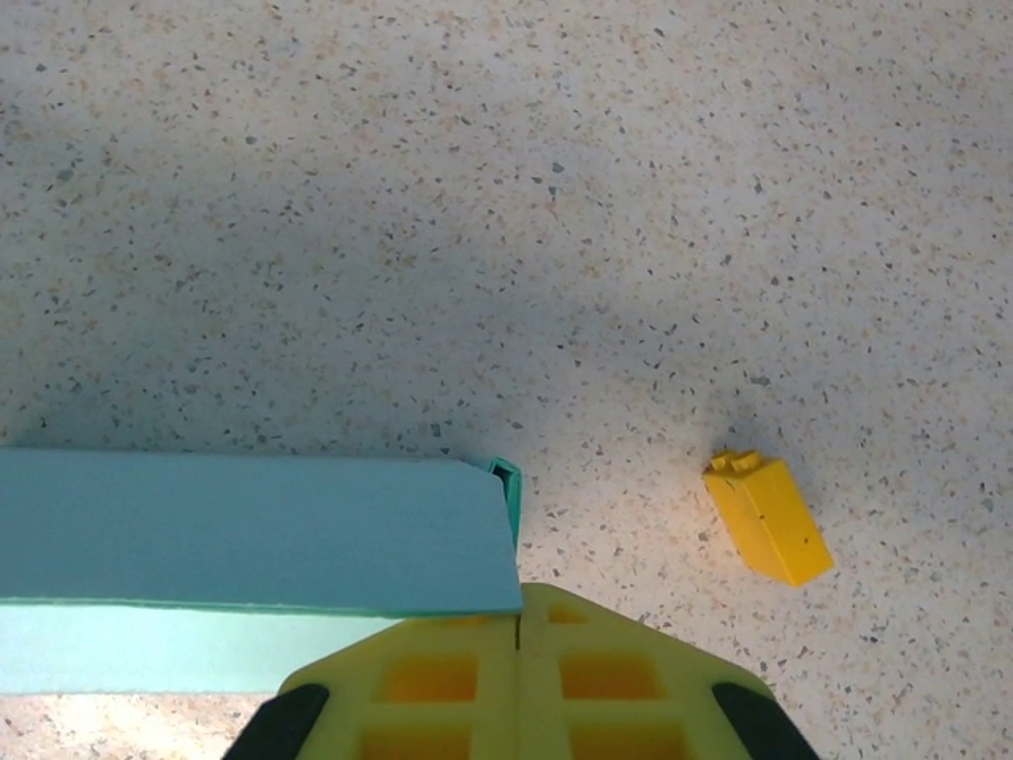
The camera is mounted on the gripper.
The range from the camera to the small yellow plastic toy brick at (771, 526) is 19 cm.
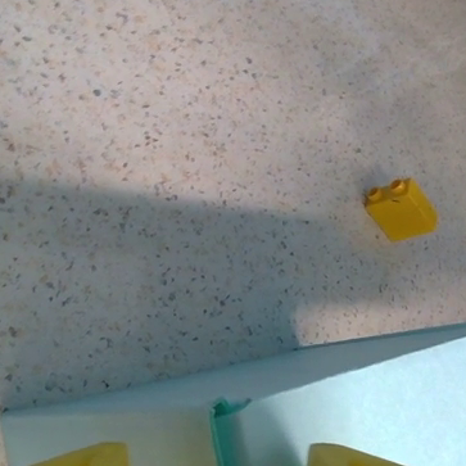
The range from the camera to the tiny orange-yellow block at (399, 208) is 32 cm.
